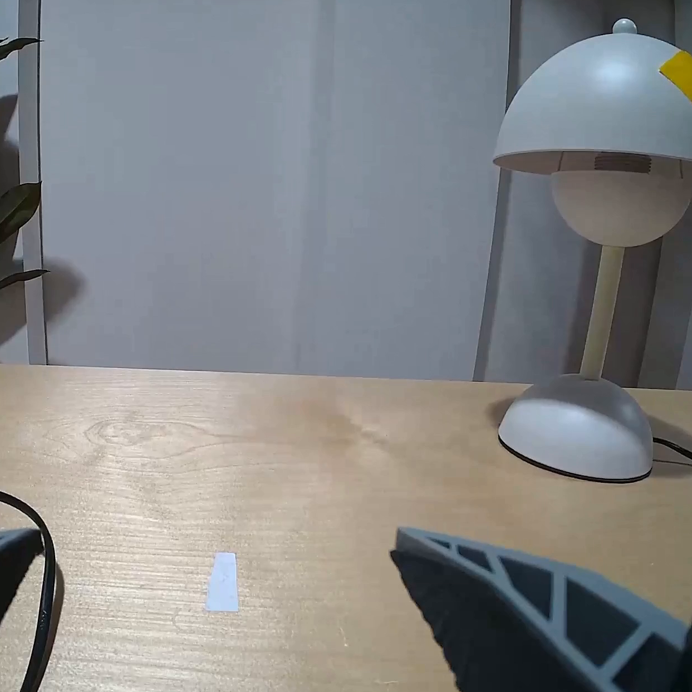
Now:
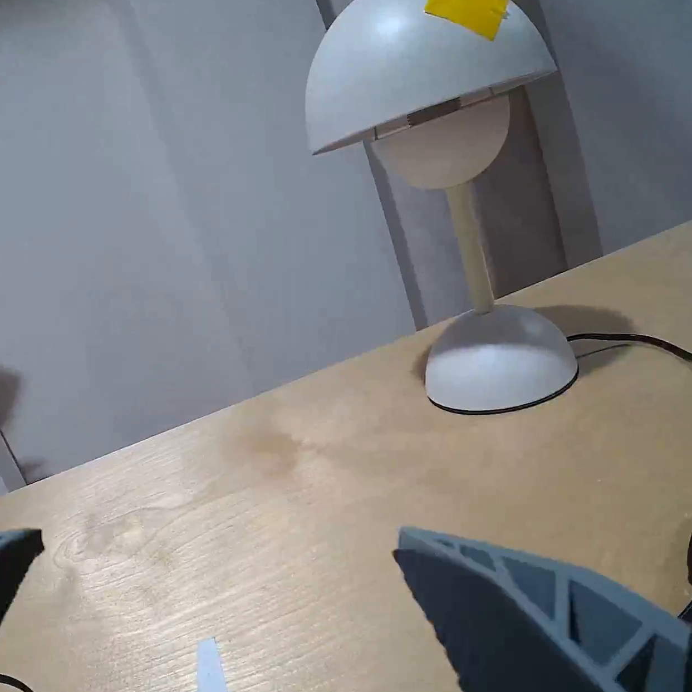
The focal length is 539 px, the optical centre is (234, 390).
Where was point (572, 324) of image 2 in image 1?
[656, 429]
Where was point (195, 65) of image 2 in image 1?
[370, 64]
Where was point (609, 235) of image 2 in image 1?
[687, 382]
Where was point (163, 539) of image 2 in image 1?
[201, 455]
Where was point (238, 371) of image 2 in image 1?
[285, 365]
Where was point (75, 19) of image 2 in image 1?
out of view
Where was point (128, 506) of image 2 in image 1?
[173, 417]
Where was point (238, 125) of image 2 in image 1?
[386, 136]
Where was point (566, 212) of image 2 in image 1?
[652, 352]
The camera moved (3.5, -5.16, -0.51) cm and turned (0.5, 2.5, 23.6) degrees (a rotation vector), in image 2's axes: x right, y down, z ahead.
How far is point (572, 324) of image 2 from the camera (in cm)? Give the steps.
Same point in image 1: (656, 429)
Lens distortion: too large to triangulate
Depth by eye: about 49.9 cm
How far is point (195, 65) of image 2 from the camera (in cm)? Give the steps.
Same point in image 1: (370, 64)
Lens distortion: too large to triangulate
Depth by eye: about 153.2 cm
